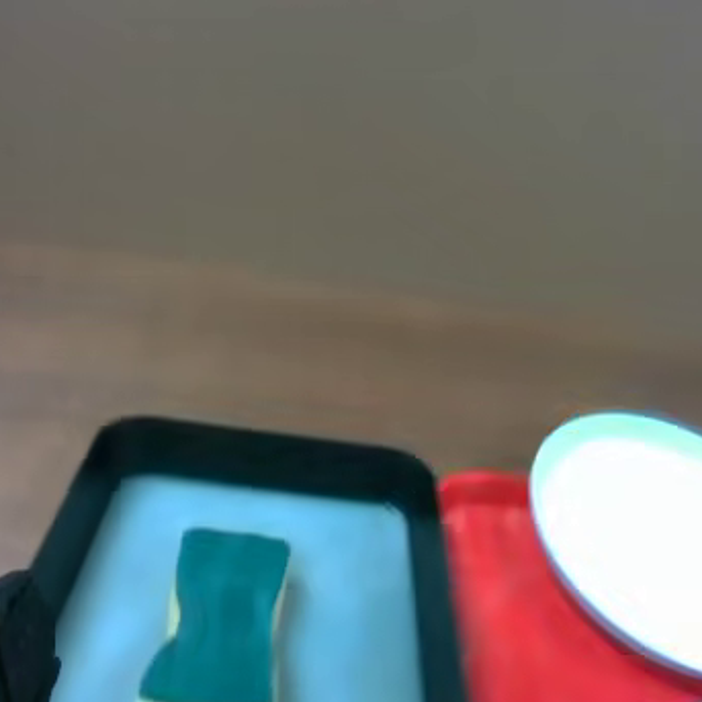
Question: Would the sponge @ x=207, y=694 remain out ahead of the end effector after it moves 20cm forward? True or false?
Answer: False

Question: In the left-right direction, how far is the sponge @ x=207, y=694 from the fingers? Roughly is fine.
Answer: In the left-right direction, the sponge @ x=207, y=694 is displaced from the claw by 7cm to the left.

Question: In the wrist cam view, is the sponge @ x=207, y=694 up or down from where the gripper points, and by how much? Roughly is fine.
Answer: The vertical component of the sponge @ x=207, y=694's offset from the gripper axis, in the wrist image, is 15cm down.

